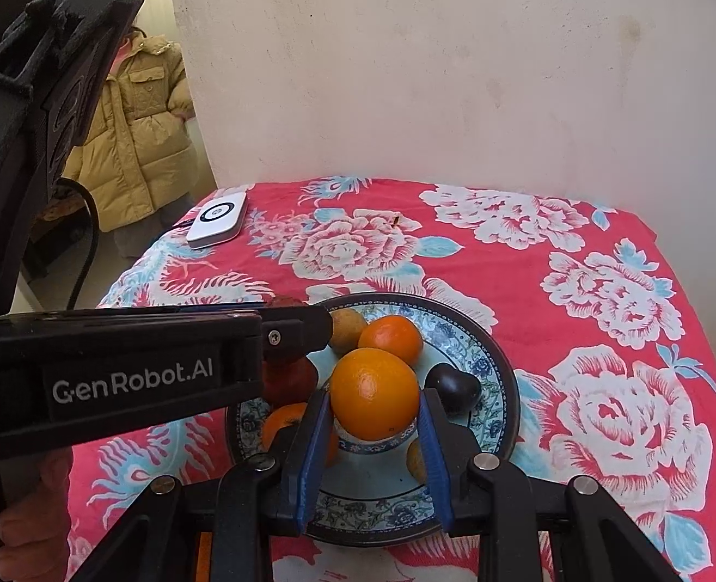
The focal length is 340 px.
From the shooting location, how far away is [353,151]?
14.22 inches

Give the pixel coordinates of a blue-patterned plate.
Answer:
(501, 383)

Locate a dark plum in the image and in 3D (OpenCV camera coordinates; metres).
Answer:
(452, 383), at (0.043, 0.042, 0.145)

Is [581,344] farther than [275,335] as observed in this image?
Yes

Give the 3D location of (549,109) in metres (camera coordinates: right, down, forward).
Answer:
(0.189, -0.188, 0.262)

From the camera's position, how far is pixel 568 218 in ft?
0.960

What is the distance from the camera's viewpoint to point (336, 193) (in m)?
0.361

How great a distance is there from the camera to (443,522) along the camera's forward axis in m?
0.062

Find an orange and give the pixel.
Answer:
(203, 562)

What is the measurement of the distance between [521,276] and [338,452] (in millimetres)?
181

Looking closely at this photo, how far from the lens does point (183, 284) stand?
0.273 meters

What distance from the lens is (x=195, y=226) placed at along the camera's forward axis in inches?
13.02

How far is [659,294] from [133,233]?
1.117m

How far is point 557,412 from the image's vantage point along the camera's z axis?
144mm

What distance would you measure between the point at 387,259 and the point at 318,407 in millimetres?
175

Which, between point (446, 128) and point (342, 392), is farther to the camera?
point (446, 128)

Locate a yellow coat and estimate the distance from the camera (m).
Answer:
[142, 132], 0.655 m

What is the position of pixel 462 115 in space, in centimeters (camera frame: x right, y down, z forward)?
(10.4, -18.3, 29.9)

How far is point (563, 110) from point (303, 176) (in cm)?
31.0

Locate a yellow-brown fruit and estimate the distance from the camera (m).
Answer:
(349,328), 0.181 m

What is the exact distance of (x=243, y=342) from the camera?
6.9cm

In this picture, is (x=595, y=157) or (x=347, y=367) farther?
(x=595, y=157)
